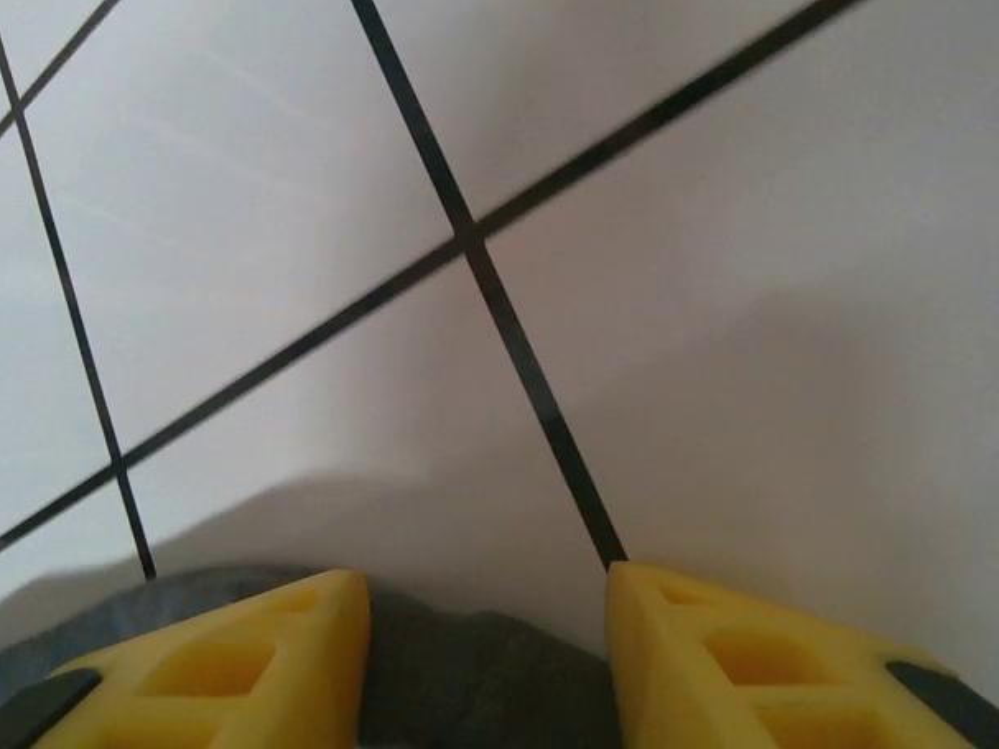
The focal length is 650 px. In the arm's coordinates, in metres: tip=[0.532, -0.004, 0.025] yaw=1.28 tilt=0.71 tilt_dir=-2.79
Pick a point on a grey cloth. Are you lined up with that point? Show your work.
Grey cloth: at (481, 679)
Spot straight below the gripper: (514, 584)
Gap right in the picture ≈ -0.005 m
Gap up in the picture ≈ -0.014 m
Picture right, in the arm's axes = (cos(yaw), sin(yaw)) = (cos(1.28), sin(1.28)) = (0.287, 0.958)
Picture up, in the arm's axes = (-sin(yaw), cos(yaw)) = (-0.958, 0.287)
Move = gap right × picture right + gap up × picture up = -0.005 × (0.287, 0.958) + (-0.014) × (-0.958, 0.287) = (0.012, -0.009) m
Target = tip + move = (0.532, -0.004) + (0.012, -0.009) = (0.544, -0.013) m
Distance to move = √(0.012² + (-0.009)²) = 0.015 m
Lined up (within 0.02 m)? 0.015 < 0.02, so yes
